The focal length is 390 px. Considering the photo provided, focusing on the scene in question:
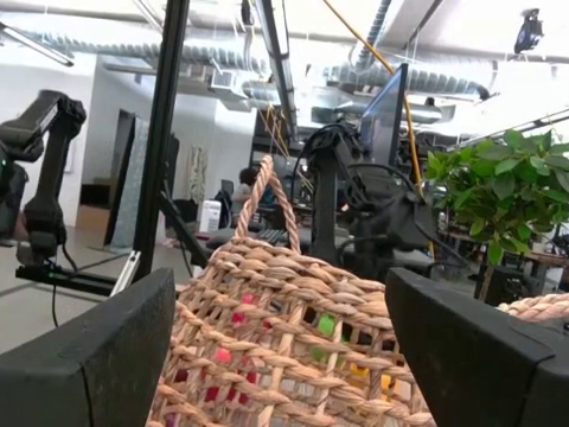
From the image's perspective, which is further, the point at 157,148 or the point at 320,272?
the point at 157,148

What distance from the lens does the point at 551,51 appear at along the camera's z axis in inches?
178.97

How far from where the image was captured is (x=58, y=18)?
4784 millimetres

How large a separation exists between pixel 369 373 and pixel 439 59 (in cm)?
531.7

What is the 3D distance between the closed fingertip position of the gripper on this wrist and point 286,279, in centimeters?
12.9

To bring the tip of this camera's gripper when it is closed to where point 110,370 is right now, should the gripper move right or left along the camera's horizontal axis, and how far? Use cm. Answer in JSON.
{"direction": "left", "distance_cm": 3.0}

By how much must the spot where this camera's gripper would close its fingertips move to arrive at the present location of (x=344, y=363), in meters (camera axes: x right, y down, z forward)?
(0.031, 0.059, 0.096)

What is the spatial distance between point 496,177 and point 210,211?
9.823 ft

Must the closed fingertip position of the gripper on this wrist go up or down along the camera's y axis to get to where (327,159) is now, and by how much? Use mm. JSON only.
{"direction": "up", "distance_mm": 116}

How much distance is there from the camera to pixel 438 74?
4.825 meters

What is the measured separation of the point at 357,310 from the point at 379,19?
4545mm

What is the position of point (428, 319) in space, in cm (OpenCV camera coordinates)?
(3.2, 2.4, 8.9)

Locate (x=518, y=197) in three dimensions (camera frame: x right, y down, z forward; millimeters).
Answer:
(324, -22, 566)

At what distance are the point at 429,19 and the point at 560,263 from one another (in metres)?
3.141

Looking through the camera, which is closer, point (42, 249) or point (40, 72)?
point (42, 249)

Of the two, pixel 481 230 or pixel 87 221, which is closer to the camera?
pixel 481 230

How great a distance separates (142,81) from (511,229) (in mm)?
6054

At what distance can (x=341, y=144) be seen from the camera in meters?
0.694

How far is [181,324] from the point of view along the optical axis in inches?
9.14

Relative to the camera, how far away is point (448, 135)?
5199mm

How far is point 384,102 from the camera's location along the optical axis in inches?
48.05

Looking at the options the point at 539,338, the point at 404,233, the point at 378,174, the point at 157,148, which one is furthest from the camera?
the point at 157,148

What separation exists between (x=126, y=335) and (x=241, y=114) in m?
5.694

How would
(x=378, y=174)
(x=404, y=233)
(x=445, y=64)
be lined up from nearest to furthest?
(x=404, y=233) < (x=378, y=174) < (x=445, y=64)

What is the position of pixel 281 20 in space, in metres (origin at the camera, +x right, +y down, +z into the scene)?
(-0.030, -1.506, 3.033)

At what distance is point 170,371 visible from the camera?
0.708 ft

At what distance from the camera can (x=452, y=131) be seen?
5188 mm
